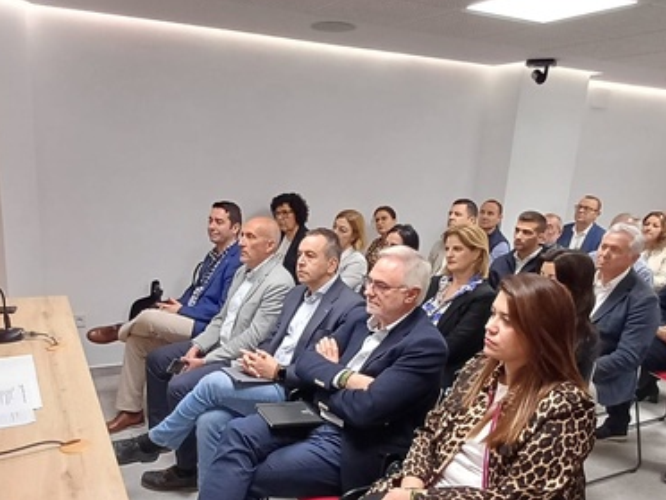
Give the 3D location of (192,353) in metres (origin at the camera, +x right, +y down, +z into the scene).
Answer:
(-0.72, 0.53, 2.78)

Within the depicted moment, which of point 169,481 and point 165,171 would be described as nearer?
point 169,481

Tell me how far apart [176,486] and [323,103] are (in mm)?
3441

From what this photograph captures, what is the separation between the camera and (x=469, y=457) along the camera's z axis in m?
1.51

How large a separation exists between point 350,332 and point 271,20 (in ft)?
8.45

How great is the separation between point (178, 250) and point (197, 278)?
2.62 feet

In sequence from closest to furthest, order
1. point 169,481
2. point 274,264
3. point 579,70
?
point 169,481
point 274,264
point 579,70

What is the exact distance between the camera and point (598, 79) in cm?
642

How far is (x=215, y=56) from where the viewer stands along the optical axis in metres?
4.48

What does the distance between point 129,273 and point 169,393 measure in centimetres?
199

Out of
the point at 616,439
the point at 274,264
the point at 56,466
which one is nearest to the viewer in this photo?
the point at 56,466

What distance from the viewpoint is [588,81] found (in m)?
5.84

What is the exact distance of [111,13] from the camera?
4.00 m

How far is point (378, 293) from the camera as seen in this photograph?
2.07 metres

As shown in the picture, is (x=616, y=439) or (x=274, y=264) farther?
(x=616, y=439)

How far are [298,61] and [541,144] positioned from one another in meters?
2.40

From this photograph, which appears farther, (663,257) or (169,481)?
(663,257)

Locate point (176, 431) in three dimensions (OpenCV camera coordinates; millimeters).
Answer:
(-699, 805, 2380)

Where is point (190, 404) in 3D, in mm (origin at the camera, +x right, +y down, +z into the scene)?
(-619, 668, 2335)

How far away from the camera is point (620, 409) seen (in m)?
3.45

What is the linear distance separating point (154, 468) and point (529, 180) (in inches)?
170

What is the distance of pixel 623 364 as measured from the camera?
2894 mm

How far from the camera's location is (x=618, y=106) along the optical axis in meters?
6.79
